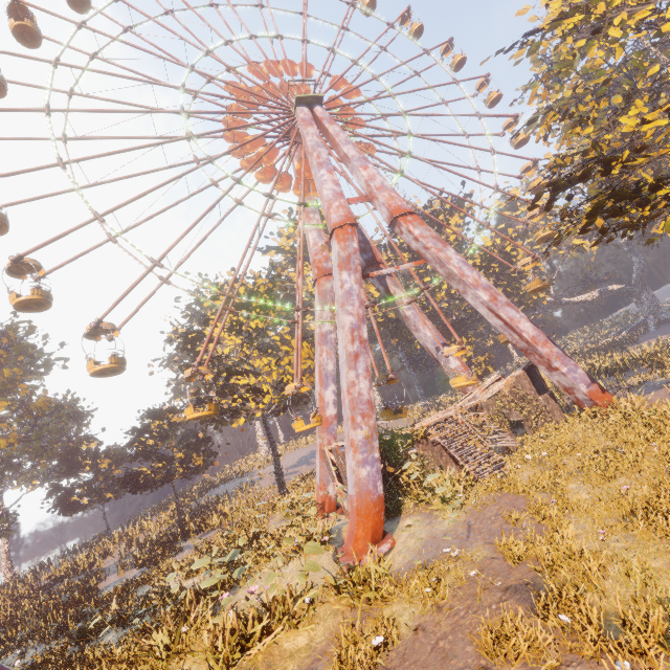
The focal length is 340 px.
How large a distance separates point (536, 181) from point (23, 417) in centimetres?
5363

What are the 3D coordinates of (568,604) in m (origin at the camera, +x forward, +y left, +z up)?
(6.32, -4.41, -5.08)

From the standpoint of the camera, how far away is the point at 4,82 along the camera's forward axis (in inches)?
864

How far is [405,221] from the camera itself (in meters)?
20.9

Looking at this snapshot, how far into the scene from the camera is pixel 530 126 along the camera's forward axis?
1678 cm

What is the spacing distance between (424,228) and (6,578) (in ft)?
182

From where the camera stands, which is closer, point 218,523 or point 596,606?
point 596,606

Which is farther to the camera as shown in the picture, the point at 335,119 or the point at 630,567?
the point at 335,119

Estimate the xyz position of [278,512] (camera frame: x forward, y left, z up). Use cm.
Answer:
(2564, 429, -1358)

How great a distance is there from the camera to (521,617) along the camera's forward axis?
21.2 ft

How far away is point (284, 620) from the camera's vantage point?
9438mm

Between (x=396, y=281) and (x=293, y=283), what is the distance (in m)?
36.3

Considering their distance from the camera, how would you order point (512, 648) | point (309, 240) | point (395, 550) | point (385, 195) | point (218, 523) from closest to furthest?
point (512, 648) < point (395, 550) < point (385, 195) < point (309, 240) < point (218, 523)

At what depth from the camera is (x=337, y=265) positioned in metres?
18.6

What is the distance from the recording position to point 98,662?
12.3 m

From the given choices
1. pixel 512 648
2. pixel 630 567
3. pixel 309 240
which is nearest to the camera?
pixel 512 648

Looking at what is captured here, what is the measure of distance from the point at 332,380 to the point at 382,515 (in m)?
10.6

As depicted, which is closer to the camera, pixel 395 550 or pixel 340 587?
pixel 340 587

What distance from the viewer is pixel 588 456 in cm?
1423

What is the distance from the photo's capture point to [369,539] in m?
13.0

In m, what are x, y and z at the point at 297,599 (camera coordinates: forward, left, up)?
(9.73, 1.08, -7.68)

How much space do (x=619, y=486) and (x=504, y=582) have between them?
552 cm

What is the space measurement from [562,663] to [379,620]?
374 cm
